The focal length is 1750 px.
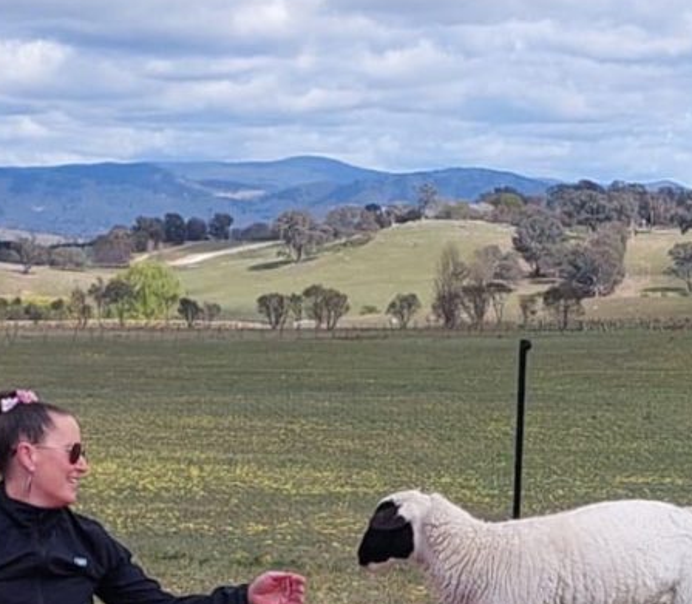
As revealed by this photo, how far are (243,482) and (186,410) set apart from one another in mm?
19516

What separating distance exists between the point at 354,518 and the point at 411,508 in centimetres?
1371

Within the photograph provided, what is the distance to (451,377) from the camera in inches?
2413

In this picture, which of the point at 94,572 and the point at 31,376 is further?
the point at 31,376

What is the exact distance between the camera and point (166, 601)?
360 inches

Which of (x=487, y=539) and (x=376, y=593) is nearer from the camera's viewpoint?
(x=487, y=539)

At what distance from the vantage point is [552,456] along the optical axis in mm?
32102

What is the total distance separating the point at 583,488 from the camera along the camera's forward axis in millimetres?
26122

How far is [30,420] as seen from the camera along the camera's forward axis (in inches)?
343

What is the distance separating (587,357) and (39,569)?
61962 millimetres

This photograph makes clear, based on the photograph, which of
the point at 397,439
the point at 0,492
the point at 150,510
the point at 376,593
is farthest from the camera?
the point at 397,439

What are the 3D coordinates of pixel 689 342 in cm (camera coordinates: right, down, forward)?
(1500, 177, 7715)

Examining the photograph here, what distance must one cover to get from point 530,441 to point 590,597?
86.1ft

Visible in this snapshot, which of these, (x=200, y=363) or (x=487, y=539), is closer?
(x=487, y=539)

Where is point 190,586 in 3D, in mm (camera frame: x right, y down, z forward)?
(-1459, 2674, 16403)

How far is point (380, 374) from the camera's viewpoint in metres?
64.4

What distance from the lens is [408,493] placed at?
31.5 ft

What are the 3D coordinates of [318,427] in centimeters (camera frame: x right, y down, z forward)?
(-63, 291, 4062)

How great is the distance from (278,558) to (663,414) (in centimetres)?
2503

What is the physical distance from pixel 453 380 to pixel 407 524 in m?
50.2

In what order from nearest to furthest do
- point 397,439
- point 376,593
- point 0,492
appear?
point 0,492 < point 376,593 < point 397,439

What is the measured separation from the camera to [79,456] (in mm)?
8823

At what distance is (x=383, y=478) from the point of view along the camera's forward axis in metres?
28.8
